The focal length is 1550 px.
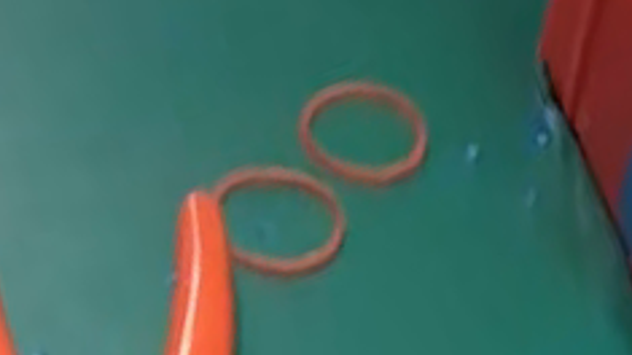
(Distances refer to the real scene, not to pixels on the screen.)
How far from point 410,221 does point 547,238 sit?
1.15 inches

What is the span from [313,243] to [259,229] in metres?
0.012

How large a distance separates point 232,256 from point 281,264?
1.0cm

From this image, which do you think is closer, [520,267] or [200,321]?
[200,321]

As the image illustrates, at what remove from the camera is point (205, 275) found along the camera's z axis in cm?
29.7

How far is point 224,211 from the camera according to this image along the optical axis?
32.2 centimetres

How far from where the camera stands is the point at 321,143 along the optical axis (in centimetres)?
34.6

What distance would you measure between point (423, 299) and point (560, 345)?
0.029m

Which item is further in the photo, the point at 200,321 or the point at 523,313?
the point at 523,313

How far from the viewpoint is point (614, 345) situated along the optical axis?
1.036ft

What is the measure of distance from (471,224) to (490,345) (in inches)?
1.26

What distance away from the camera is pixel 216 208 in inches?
12.42

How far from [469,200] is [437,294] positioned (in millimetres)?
30

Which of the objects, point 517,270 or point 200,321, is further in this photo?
point 517,270

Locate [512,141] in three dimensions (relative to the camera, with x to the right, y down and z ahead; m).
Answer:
(0.044, -0.008, 0.348)

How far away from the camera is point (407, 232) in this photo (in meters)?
0.326

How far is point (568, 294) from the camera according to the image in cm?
32.1

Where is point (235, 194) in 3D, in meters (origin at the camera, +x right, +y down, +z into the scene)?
(-0.017, 0.004, 0.325)

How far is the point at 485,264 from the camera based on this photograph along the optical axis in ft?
1.057

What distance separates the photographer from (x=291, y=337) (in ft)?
0.999

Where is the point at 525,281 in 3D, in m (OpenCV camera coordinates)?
(0.043, 0.021, 0.321)
